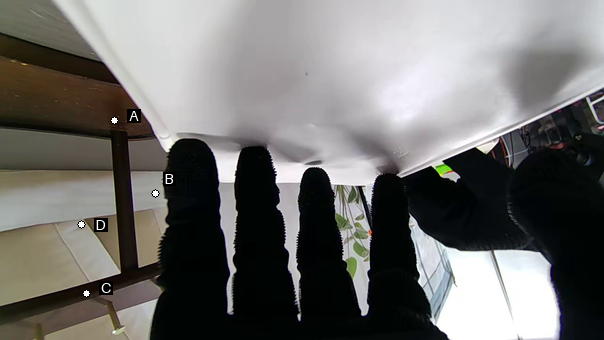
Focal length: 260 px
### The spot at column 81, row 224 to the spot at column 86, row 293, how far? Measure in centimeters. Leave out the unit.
21.8

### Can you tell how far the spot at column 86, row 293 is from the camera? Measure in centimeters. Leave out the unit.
22.1

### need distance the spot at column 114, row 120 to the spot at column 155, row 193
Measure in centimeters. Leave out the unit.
26.2

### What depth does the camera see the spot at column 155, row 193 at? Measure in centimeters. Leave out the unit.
47.4

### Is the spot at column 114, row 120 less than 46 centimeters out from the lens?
yes

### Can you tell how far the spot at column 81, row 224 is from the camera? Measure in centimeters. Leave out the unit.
38.1

